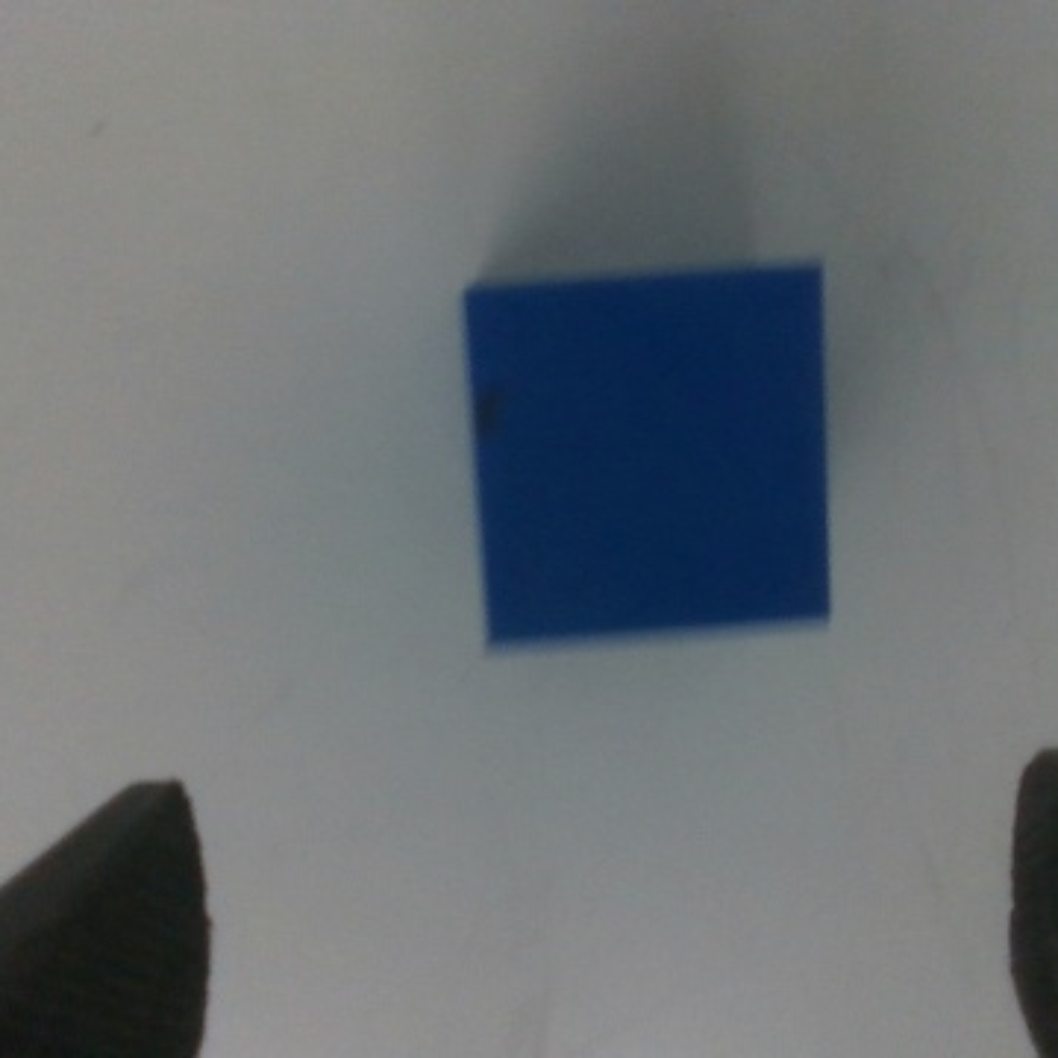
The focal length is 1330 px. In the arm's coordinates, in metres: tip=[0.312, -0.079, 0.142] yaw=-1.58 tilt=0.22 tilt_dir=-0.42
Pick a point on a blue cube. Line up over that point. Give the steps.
Blue cube: at (648, 371)
Spot straight below the gripper: (543, 599)
Gap right in the picture ≈ 0.013 m
Gap up in the picture ≈ 0.042 m
Picture right, in the arm's axes = (cos(yaw), sin(yaw)) = (cos(-1.58), sin(-1.58)) = (-0.009, -1.000)
Picture up, in the arm's axes = (-sin(yaw), cos(yaw)) = (1.000, -0.009)
Move = gap right * picture right + gap up * picture up = 0.013 * (-0.009, -1.000) + 0.042 * (1.000, -0.009) = (0.042, -0.013) m
Goal = tip + move = (0.312, -0.079) + (0.042, -0.013) = (0.354, -0.092) m
Distance to move = sqrt(0.042^2 + (-0.013)^2) = 0.044 m
Lined up to begin with (within 0.02 m)? 0.044 >= 0.02, so no
